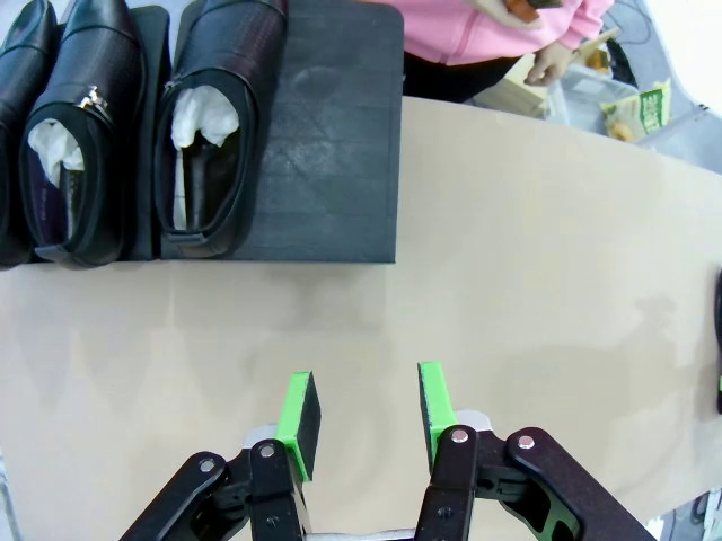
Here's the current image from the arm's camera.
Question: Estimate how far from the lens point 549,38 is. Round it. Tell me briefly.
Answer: It's roughly 52 cm from the lens.

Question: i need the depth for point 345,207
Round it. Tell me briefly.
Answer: Maybe 36 cm.

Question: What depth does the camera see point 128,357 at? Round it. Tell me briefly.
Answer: 38 cm or so.

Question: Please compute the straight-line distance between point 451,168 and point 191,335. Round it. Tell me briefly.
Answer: Best guess: 34 cm.

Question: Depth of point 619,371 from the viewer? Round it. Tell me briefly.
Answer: Approximately 47 cm.

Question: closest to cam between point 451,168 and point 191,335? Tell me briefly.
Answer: Going with point 191,335.

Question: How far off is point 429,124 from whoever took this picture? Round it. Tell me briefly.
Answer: Estimated at 45 cm.

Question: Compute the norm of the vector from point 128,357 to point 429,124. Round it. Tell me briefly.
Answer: I'd say 43 cm.

